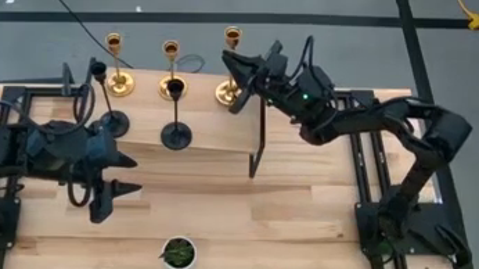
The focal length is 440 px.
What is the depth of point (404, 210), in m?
0.885
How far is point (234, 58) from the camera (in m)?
0.929
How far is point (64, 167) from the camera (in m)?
0.714
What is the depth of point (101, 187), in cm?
74.4
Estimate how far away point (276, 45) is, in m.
0.930
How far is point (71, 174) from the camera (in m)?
0.724
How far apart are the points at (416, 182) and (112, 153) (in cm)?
55.5
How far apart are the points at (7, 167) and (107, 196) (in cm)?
16.0
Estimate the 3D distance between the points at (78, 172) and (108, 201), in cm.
7.1
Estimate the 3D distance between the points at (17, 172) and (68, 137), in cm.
10.0
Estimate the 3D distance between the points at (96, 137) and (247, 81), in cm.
35.4
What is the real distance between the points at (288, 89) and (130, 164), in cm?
35.8
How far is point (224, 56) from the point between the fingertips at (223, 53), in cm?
1.1
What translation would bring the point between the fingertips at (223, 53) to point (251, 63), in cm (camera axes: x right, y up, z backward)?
5.6, -2.4, 1.5
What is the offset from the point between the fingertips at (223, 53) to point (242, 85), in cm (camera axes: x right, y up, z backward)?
3.9, -6.9, 1.3
